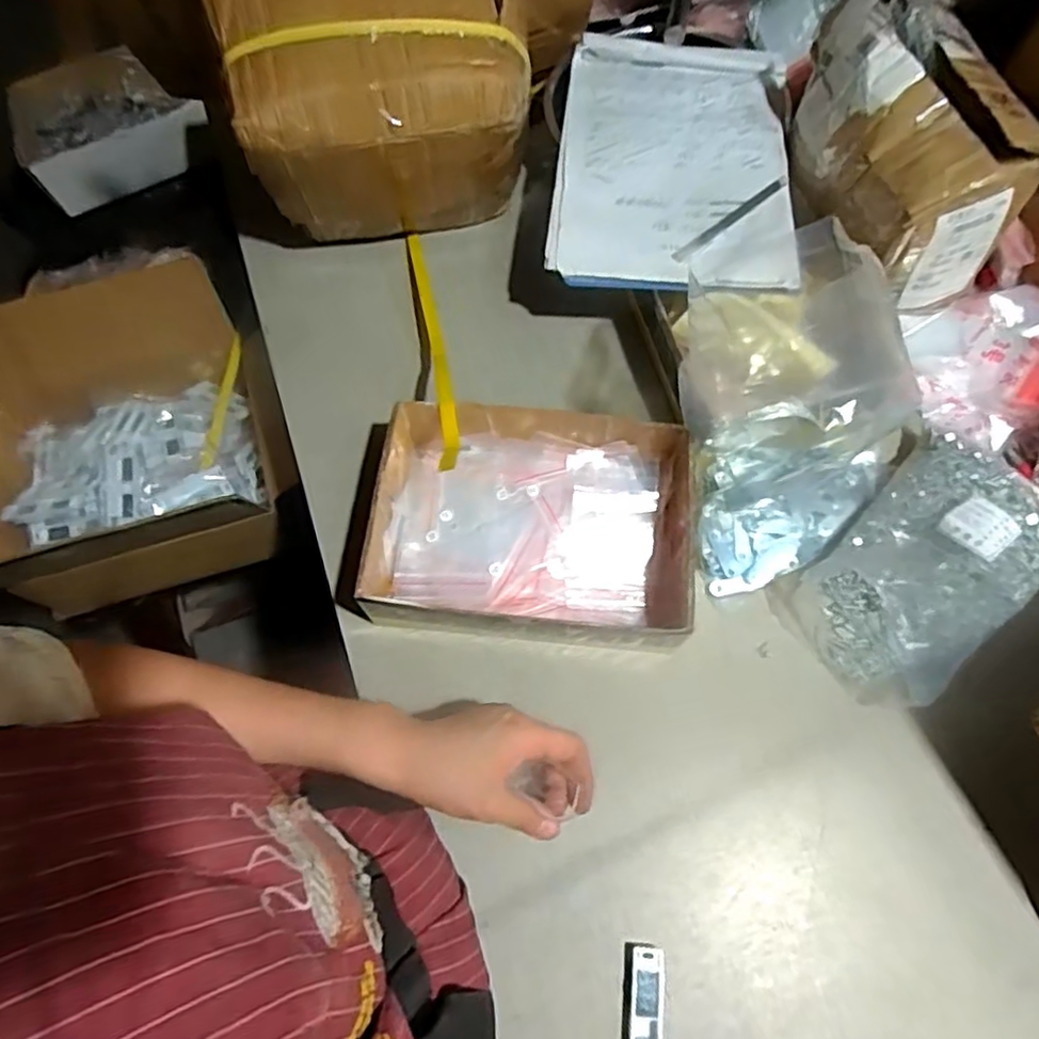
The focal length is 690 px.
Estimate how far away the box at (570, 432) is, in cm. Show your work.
Opposite edges: (368, 522), (692, 522)
Physical size ~ 26.9 cm
Size in the image = 692 - 368 = 324 px
Depth = focal length * physical size / size in the image = 690 * 26.9 / 324 = 57.3 cm
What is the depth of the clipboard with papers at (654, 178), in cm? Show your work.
Opposite edges: (665, 44), (665, 289)
Physical size ~ 23.6 cm
Size in the image = 289 - 44 = 245 px
Depth = focal length * physical size / size in the image = 690 * 23.6 / 245 = 66.5 cm
